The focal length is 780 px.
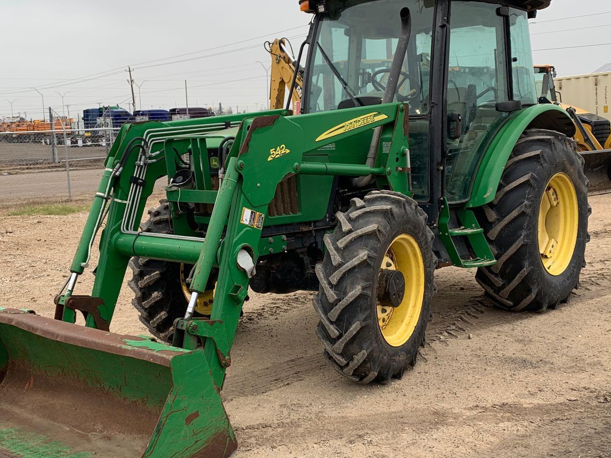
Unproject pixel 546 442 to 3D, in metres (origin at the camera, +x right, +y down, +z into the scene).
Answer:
(1.24, 1.09, 3.99)

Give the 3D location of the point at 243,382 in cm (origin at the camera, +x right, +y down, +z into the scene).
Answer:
(-41, 100, 506)

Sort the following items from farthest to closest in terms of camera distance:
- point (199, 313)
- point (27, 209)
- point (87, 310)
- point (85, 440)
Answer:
point (27, 209) → point (199, 313) → point (87, 310) → point (85, 440)

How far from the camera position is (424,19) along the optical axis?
18.4 ft

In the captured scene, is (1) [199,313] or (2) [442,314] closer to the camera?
(1) [199,313]

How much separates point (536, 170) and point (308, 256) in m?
2.04

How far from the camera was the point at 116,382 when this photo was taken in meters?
4.00

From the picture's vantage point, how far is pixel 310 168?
4.74 m

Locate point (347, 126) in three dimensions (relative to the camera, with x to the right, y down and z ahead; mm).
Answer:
(267, -653, 4960)

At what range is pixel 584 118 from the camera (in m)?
16.0

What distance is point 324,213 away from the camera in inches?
209

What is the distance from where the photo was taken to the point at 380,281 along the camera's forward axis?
15.7 feet

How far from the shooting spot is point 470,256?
5969mm

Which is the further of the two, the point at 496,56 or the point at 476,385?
the point at 496,56

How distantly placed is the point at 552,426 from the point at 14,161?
101 ft

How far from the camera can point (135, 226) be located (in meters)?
5.04

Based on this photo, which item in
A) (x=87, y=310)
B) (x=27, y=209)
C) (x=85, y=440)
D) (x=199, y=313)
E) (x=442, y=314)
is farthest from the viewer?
(x=27, y=209)

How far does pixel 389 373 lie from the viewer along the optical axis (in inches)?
188

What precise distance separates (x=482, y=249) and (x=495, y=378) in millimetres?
1283

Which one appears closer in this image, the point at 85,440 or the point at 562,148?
the point at 85,440

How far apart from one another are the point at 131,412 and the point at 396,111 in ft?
8.79

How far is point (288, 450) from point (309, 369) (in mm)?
1302

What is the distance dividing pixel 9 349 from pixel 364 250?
2.21m
